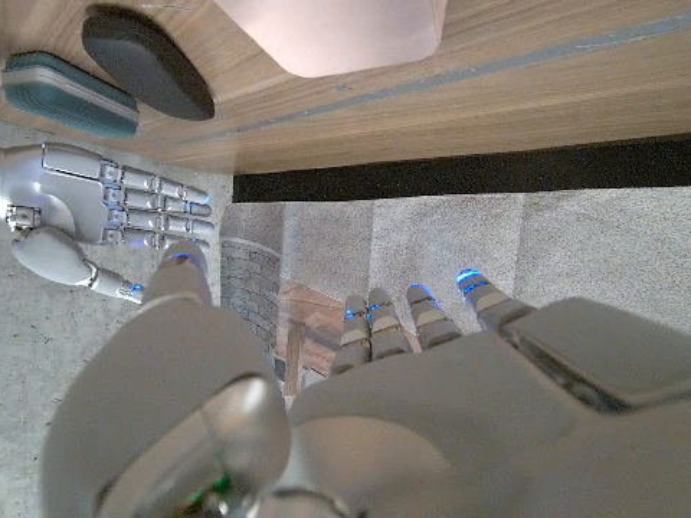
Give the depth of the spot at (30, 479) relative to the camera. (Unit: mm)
around 600 mm
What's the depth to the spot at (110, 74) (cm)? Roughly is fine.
around 26 cm
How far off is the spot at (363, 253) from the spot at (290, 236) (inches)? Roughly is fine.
around 7 in
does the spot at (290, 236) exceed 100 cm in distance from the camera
nope
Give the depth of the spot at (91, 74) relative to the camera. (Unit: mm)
around 330 mm
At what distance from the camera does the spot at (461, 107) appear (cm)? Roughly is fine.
around 37 cm
